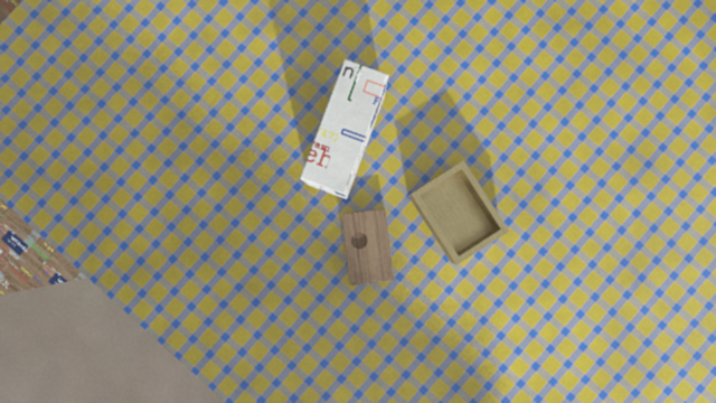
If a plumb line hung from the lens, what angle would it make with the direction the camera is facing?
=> 2 deg.
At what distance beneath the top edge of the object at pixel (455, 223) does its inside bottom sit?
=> 25 millimeters.
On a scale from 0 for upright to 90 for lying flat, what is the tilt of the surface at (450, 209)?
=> 90 deg.
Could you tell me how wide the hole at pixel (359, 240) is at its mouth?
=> 15 millimeters.
